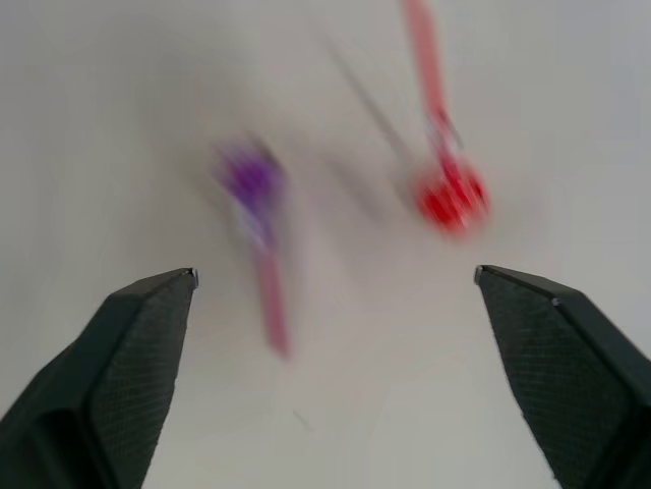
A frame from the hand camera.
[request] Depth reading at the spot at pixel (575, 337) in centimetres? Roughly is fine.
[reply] 7 cm
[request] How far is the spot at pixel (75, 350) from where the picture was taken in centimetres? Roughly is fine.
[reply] 6 cm
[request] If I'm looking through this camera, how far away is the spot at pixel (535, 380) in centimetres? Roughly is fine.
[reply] 8 cm
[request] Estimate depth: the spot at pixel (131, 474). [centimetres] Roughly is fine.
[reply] 7 cm
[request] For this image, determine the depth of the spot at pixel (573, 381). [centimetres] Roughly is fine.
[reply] 7 cm
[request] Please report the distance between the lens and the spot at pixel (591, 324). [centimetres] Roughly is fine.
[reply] 7 cm
